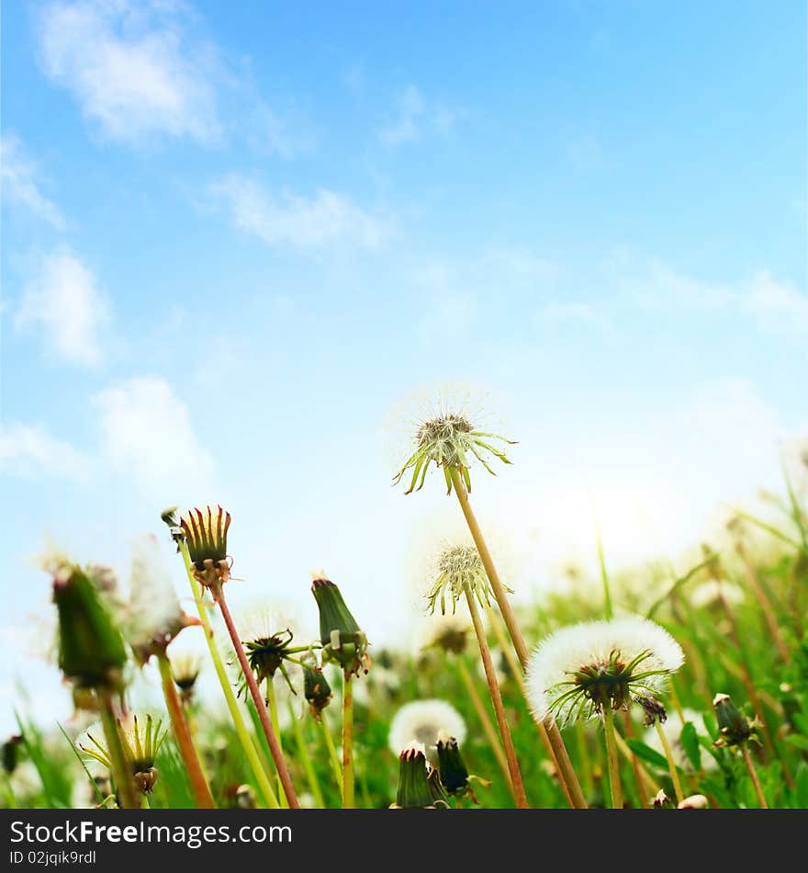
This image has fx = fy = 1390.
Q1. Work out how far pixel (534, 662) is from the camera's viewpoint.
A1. ~38.2 centimetres

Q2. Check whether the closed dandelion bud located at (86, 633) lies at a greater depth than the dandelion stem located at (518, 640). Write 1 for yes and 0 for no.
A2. 0

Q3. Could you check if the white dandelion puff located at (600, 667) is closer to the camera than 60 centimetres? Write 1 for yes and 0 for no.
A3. 1

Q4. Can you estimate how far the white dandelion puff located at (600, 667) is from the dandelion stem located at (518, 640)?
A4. ~2.4 centimetres

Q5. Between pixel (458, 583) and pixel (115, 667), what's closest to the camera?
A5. Pixel (115, 667)

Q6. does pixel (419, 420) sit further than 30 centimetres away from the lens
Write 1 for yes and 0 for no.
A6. 1

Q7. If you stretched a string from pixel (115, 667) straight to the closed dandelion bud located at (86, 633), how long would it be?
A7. ~0.9 centimetres

